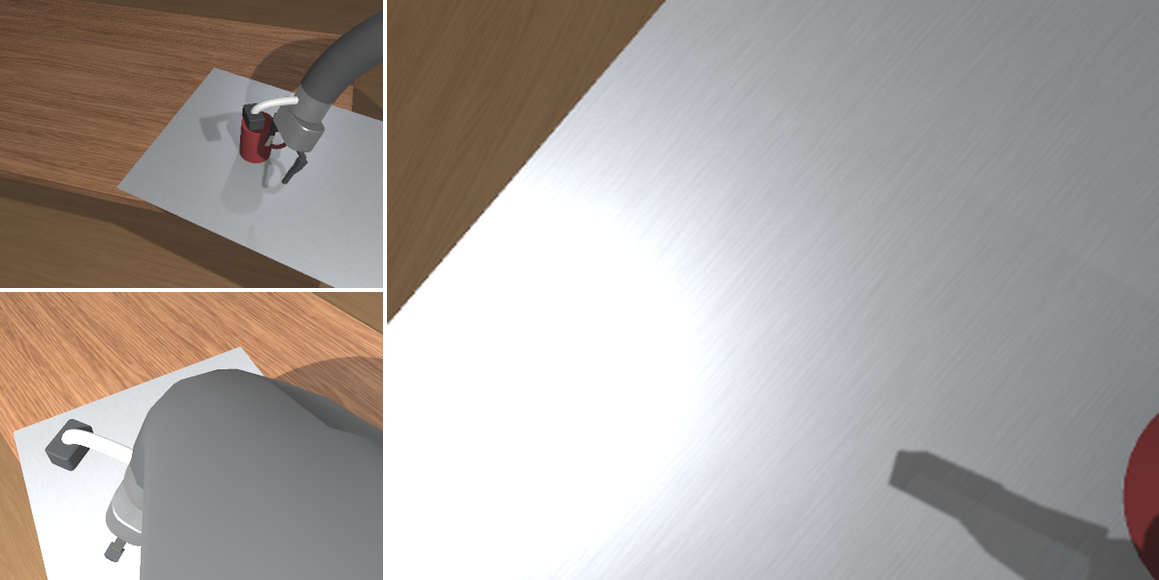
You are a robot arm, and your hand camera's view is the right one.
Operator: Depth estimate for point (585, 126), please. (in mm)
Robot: 215 millimetres
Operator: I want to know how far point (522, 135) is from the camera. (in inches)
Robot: 37.2 inches
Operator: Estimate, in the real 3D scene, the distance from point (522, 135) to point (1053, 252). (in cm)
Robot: 87.8 centimetres
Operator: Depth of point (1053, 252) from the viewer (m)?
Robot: 0.192 metres
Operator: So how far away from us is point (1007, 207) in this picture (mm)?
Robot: 195 millimetres
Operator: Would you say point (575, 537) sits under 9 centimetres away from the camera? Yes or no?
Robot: no
